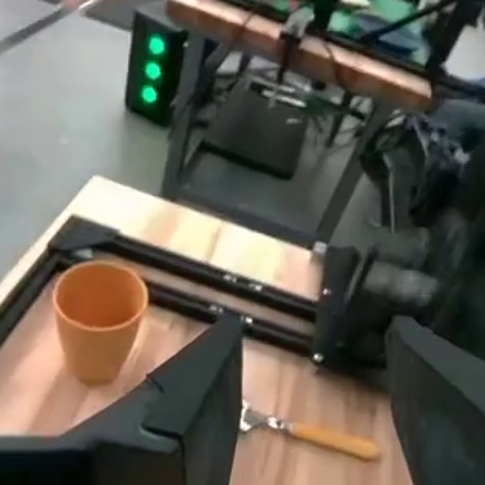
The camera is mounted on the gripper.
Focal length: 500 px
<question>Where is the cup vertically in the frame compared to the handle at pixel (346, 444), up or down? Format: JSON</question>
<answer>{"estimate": "up"}</answer>
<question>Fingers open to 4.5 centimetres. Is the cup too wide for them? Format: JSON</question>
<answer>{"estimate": true}</answer>
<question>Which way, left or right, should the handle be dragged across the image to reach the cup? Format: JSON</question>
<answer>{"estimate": "left"}</answer>
